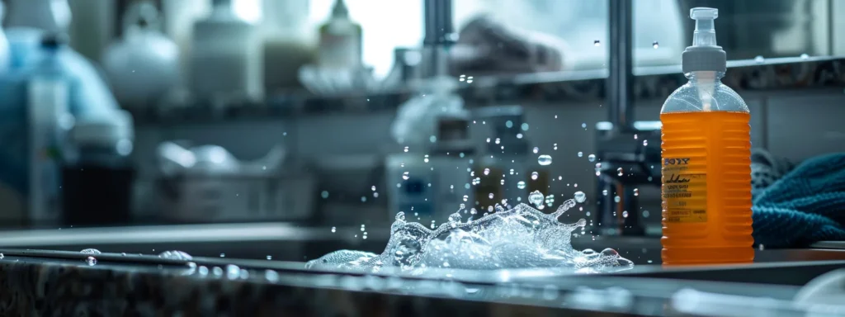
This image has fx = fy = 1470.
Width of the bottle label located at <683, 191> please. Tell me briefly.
Maybe 3.5 centimeters.

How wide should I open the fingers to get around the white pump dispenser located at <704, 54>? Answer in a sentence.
I'd estimate 3.5 centimeters.

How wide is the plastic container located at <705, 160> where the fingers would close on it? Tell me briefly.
Maybe 6.7 centimeters.

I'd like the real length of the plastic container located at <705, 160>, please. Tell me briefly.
Roughly 19.8 centimeters.

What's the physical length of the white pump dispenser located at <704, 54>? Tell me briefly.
About 8.1 centimeters, I think.

